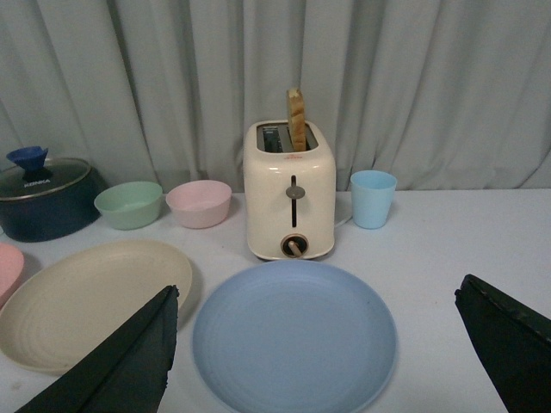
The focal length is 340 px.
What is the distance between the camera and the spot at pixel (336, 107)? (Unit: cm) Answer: ~59.3 cm.
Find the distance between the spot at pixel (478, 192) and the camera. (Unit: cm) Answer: ~70.0 cm.
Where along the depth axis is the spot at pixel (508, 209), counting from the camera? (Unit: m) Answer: ~0.641 m.
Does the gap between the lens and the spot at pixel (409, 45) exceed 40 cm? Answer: Yep.
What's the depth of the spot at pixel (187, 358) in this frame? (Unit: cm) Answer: ~38.2 cm.
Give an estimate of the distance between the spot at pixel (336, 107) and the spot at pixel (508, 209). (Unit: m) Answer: ~0.381 m.
